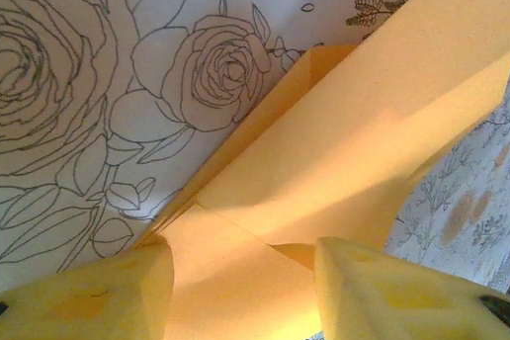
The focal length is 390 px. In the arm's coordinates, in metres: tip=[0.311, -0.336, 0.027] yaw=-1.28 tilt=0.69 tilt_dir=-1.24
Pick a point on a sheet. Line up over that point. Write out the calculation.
Sheet: pixel (379, 117)
Where the gripper would land: (219, 239)
Offset right in the picture ≈ 0.056 m
Offset up in the picture ≈ 0.021 m
Picture right, in the arm's axes = (cos(yaw), sin(yaw)) = (cos(-1.28), sin(-1.28)) = (0.287, -0.958)
Picture up, in the arm's axes = (-sin(yaw), cos(yaw)) = (0.958, 0.287)
Move = offset right × picture right + offset up × picture up = 0.056 × (0.287, -0.958) + 0.021 × (0.958, 0.287) = (0.036, -0.048) m
Target = tip + move = (0.311, -0.336) + (0.036, -0.048) = (0.347, -0.384) m
Length of the move = √(0.036² + (-0.048)²) = 0.060 m
Lined up before the move (within 0.02 m)? 0.060 ≥ 0.02, so no
